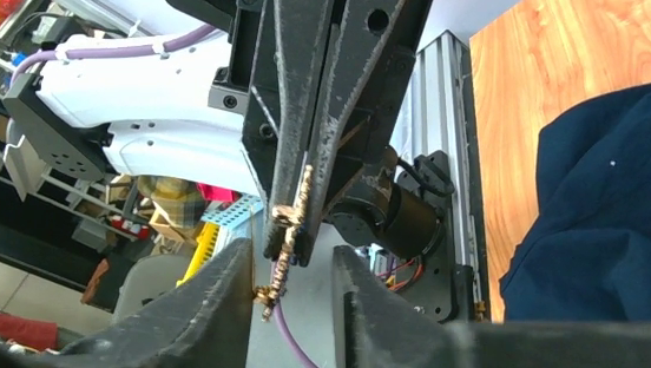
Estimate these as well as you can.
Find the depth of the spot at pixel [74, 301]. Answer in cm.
388.4 cm
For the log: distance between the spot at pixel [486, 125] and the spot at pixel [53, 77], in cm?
41.2 cm
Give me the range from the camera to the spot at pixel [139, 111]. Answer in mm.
396 mm
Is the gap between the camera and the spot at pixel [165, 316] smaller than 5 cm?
no
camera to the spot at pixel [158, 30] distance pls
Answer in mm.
724 mm
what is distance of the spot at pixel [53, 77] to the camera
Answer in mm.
393 mm
